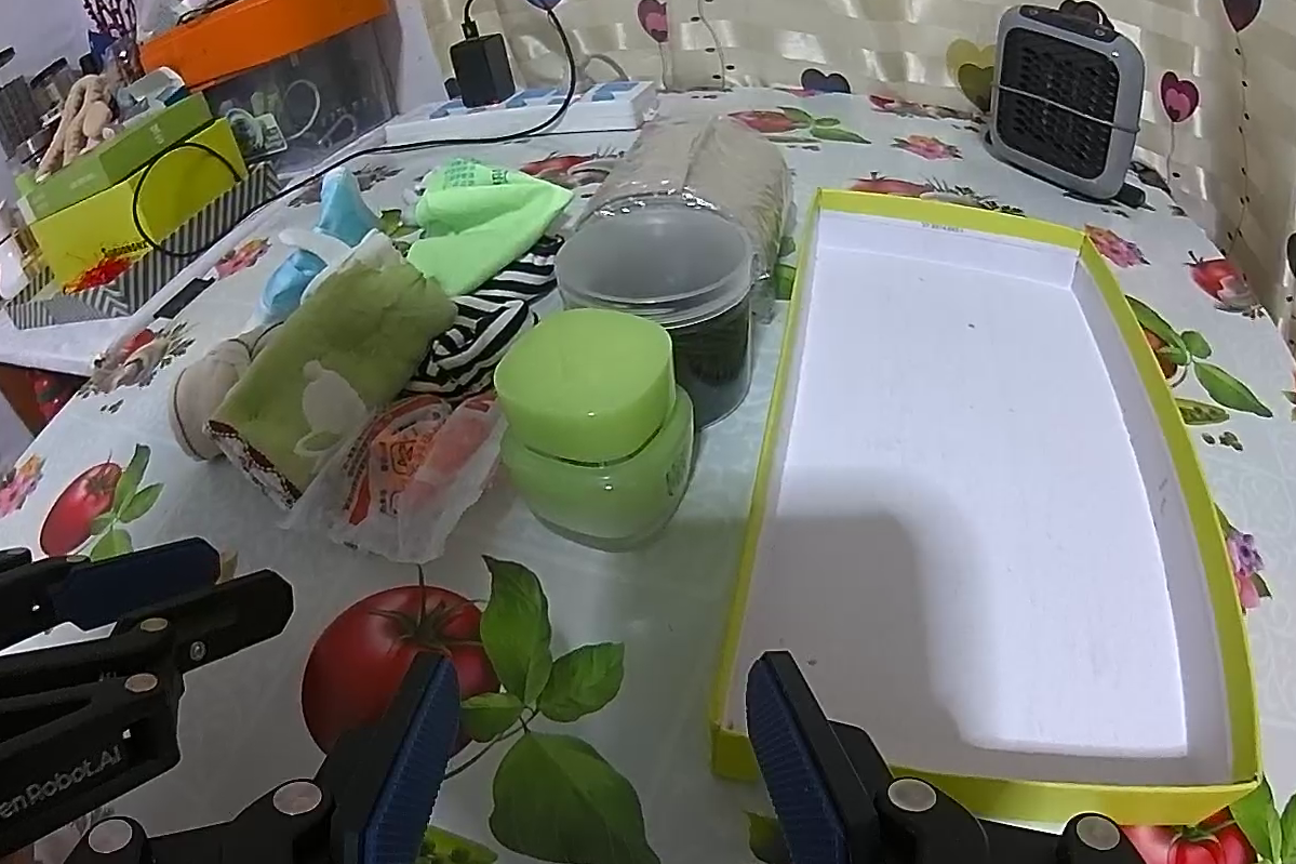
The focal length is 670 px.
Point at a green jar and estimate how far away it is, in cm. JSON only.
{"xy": [598, 415], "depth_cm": 17.1}
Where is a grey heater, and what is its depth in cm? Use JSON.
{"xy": [1066, 98], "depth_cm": 31.2}
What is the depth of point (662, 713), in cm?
17.5
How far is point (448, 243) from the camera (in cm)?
30.8
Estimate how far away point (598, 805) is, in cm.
16.0
